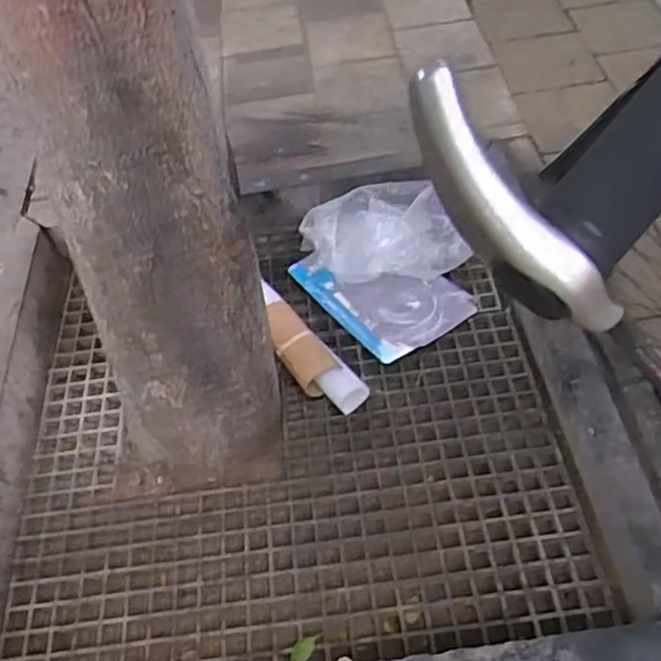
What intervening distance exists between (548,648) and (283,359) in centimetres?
65.0

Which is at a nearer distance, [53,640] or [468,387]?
[53,640]

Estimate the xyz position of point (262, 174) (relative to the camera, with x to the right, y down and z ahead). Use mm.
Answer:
(-161, -369, 1613)

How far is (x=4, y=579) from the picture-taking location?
3.780 feet

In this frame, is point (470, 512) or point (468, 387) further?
point (468, 387)

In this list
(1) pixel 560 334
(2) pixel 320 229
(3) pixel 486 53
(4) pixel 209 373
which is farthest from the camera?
(3) pixel 486 53

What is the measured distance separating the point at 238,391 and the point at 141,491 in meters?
0.286

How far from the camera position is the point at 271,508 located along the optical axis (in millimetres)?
1194

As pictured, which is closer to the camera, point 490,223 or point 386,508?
point 490,223

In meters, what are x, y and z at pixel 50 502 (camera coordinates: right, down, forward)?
(-0.506, 0.311, 1.235)

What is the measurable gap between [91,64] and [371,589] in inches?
33.15

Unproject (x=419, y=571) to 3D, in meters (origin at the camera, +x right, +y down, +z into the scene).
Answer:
(0.142, 0.385, 1.093)

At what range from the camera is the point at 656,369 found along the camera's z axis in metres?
1.127

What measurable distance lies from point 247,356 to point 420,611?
47.6 cm

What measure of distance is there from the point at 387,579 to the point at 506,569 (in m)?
0.187

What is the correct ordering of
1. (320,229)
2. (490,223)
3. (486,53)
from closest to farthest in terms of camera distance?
(490,223) < (320,229) < (486,53)

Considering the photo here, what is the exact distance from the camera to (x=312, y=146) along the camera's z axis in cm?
169.9

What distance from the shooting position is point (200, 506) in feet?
3.927

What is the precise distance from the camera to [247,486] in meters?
1.220

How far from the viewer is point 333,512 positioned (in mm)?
1174

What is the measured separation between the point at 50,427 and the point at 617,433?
40.24 inches

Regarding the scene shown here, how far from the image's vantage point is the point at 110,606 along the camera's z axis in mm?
1106

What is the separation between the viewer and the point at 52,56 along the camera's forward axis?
2.261 feet
